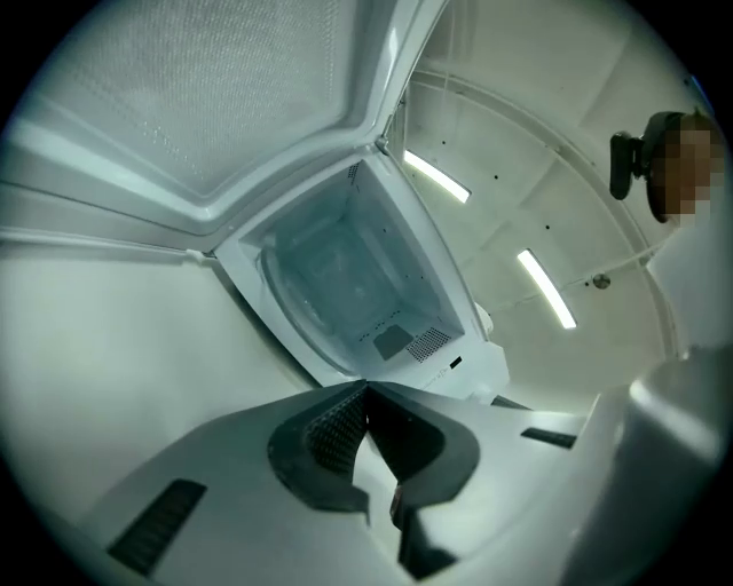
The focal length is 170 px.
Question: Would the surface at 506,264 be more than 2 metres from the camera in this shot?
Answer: Yes.

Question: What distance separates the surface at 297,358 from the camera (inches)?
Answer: Around 7.2 inches.

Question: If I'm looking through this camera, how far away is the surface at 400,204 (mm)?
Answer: 186 millimetres or so.

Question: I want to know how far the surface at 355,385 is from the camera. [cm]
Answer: Somewhere near 9.7 centimetres.

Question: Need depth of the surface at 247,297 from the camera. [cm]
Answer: Somewhere near 16.4 centimetres.

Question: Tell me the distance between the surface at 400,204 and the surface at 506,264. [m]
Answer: Straight line: 3.715 metres.

